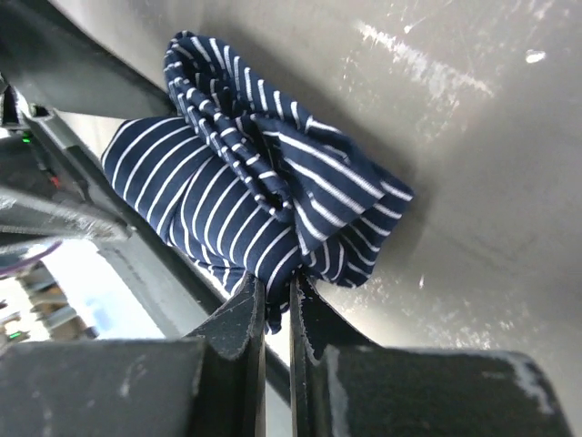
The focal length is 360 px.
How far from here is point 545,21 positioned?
2.81 inches

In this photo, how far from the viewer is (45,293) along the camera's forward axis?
2.98 meters

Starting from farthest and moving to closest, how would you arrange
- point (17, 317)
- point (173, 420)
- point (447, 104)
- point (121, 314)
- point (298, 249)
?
point (17, 317) > point (121, 314) > point (298, 249) > point (447, 104) > point (173, 420)

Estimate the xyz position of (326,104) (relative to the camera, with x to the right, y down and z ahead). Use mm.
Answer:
(12, -38, 116)

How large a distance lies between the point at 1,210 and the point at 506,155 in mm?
152

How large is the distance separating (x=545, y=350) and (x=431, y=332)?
3.5cm

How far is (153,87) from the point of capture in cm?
15.0

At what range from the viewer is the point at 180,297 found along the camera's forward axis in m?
0.29

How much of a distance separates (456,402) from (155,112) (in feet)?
0.52

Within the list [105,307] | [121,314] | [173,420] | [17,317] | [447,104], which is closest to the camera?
[173,420]

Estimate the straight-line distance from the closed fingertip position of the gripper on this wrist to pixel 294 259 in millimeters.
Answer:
33

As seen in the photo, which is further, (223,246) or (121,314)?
(121,314)

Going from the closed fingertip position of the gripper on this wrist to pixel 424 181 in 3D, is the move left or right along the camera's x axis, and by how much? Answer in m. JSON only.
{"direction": "right", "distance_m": 0.043}

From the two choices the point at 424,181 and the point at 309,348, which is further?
the point at 424,181

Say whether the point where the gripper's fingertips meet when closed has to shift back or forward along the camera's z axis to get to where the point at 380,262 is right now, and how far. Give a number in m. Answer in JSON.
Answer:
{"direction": "back", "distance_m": 0.019}

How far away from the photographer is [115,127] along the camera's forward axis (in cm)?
24.2

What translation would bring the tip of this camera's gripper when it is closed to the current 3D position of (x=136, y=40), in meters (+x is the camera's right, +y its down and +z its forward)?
(-0.075, -0.112, 0.030)

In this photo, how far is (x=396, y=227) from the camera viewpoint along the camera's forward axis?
0.388 ft

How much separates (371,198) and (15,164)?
0.40 metres

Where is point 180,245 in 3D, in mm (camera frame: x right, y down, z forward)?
(-43, 9, 138)

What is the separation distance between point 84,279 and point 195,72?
0.56 metres

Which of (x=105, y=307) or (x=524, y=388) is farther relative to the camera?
(x=105, y=307)

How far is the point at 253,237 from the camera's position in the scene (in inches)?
4.72

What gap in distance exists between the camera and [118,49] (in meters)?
0.20

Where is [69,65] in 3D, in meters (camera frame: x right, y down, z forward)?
(-0.090, -0.063, 0.143)

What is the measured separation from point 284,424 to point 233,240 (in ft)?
0.58

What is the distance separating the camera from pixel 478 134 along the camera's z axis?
89 mm
